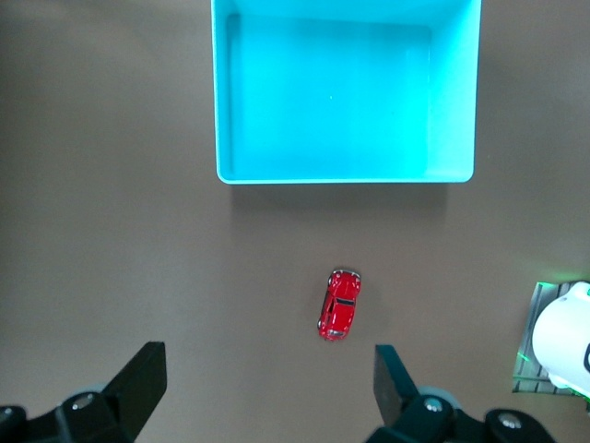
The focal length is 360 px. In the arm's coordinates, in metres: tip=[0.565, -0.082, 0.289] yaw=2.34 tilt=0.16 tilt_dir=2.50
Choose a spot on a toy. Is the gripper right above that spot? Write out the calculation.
Toy: pixel (336, 316)
Where the gripper would land: (249, 243)
Error right in the image ≈ 0.119 m
Error up in the image ≈ -0.106 m
Image right, in the arm's axes = (cos(yaw), sin(yaw)) = (cos(2.34), sin(2.34)) = (-0.696, 0.718)
Image up, in the arm's axes = (-sin(yaw), cos(yaw)) = (-0.718, -0.696)
Move = error right × image right + error up × image up = 0.119 × (-0.696, 0.718) + (-0.106) × (-0.718, -0.696) = (-0.007, 0.159) m
Goal = tip + move = (0.565, -0.082) + (-0.007, 0.159) = (0.558, 0.077) m
Length of the move = √((-0.007)² + 0.159²) = 0.159 m
Lined up (within 0.02 m)? 0.159 ≥ 0.02, so no
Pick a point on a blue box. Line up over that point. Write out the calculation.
Blue box: pixel (343, 91)
Where the gripper would land: (249, 243)
Error right in the image ≈ 0.137 m
Error up in the image ≈ 0.213 m
Image right, in the arm's axes = (cos(yaw), sin(yaw)) = (cos(2.34), sin(2.34)) = (-0.696, 0.718)
Image up, in the arm's axes = (-sin(yaw), cos(yaw)) = (-0.718, -0.696)
Move = error right × image right + error up × image up = 0.137 × (-0.696, 0.718) + 0.213 × (-0.718, -0.696) = (-0.248, -0.050) m
Goal = tip + move = (0.565, -0.082) + (-0.248, -0.050) = (0.317, -0.132) m
Length of the move = √((-0.248)² + (-0.050)²) = 0.253 m
Lined up to begin with (within 0.02 m)? 0.253 ≥ 0.02, so no
